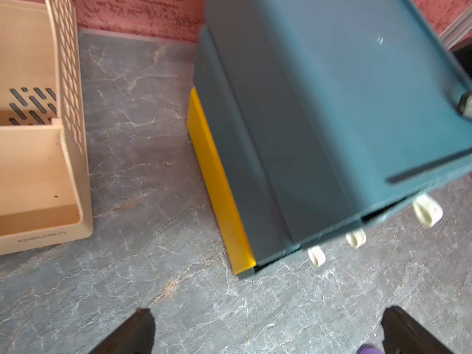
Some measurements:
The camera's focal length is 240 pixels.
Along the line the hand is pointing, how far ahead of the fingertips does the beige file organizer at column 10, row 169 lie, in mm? 130 mm or so.
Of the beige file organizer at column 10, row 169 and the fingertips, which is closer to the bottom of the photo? The fingertips are nearer the bottom of the photo than the beige file organizer at column 10, row 169.
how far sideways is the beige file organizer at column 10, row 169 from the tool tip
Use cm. About 22.7 cm to the left, I think.
